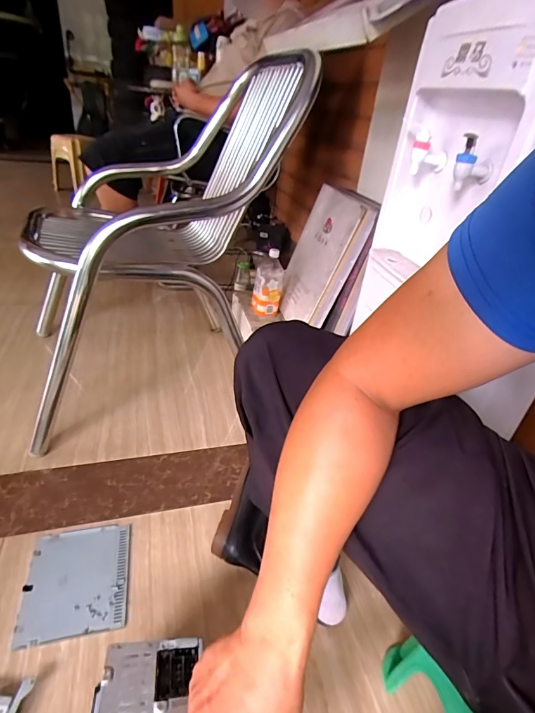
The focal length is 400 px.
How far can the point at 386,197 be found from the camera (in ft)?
2.392

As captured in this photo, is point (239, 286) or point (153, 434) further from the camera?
point (239, 286)

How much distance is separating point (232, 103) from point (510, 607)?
123.0 cm

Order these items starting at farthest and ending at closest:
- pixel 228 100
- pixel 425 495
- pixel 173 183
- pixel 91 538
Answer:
pixel 173 183 > pixel 228 100 > pixel 91 538 > pixel 425 495

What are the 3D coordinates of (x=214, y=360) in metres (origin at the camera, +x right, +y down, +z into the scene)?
(-0.171, 0.013, 1.284)

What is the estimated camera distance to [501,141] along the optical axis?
521 millimetres

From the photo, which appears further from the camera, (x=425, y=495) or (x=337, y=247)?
(x=337, y=247)

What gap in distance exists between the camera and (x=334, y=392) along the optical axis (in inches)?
13.70

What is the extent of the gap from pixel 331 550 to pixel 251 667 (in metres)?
0.104

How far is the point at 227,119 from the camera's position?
1.146 metres

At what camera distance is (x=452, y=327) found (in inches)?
10.66

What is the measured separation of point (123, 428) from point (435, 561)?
779 mm

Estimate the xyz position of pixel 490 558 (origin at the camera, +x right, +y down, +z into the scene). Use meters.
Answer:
(0.197, 0.179, 0.351)

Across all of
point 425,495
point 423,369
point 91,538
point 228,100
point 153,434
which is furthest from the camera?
point 228,100

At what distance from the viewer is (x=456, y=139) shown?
1.993ft

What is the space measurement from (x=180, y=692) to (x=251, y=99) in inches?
46.13

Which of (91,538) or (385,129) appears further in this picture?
(385,129)

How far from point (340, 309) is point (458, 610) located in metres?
0.895

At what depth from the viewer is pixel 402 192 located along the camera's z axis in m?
0.710

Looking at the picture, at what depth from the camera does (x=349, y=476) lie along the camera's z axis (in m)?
0.331

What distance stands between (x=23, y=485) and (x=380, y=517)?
74.8 cm

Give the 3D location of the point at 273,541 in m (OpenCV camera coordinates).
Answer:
(0.005, 0.158, 0.340)

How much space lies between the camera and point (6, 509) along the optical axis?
0.765m
